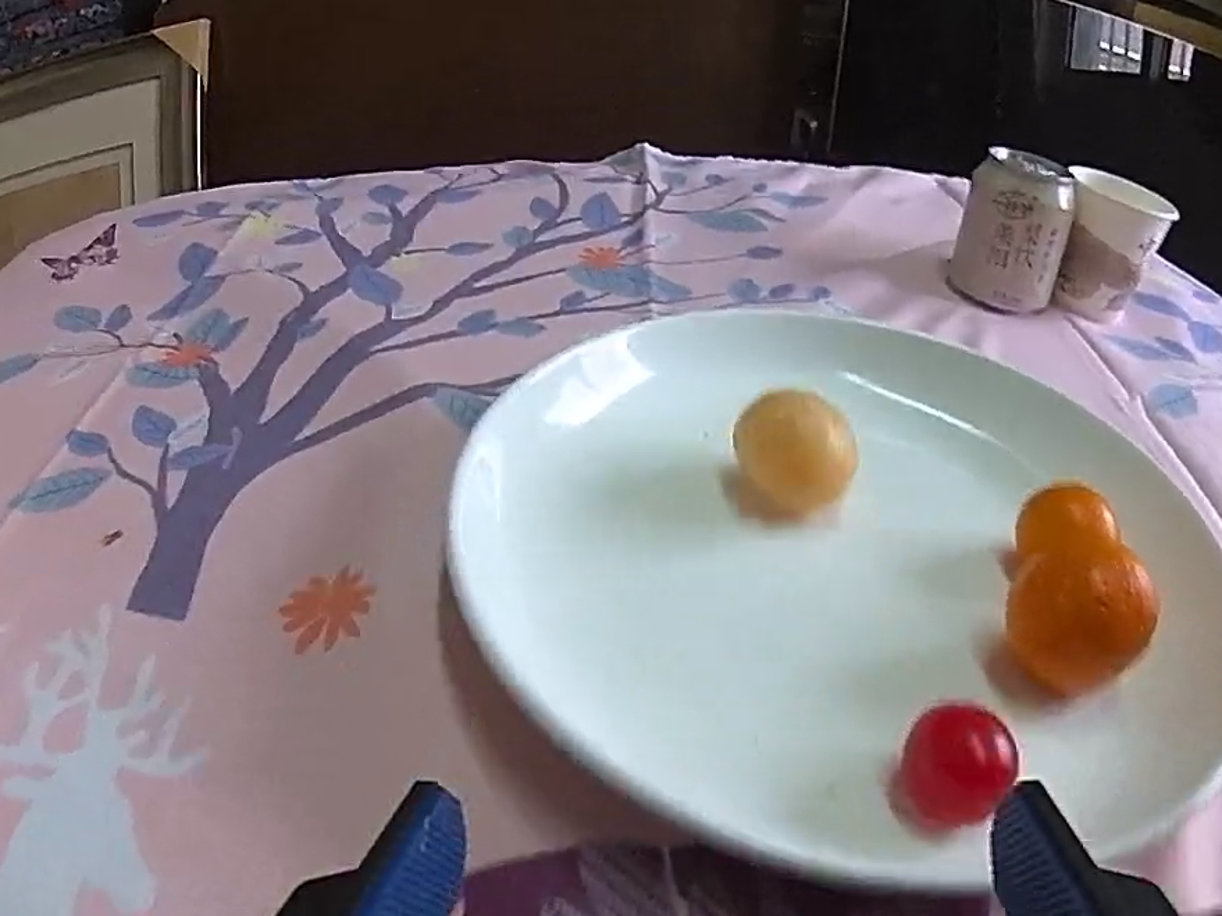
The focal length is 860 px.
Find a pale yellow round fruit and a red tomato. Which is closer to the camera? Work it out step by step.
Pale yellow round fruit: at (795, 453), depth ≈ 27.5 cm
Red tomato: at (958, 762), depth ≈ 19.5 cm
Comparison: 19.5 < 27.5
Answer: red tomato
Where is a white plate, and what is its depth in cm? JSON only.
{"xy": [601, 637], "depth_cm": 23.7}
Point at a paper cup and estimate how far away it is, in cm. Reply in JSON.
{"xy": [1118, 245], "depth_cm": 44.7}
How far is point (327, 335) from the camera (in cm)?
35.6
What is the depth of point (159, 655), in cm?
21.7
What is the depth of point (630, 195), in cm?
51.3
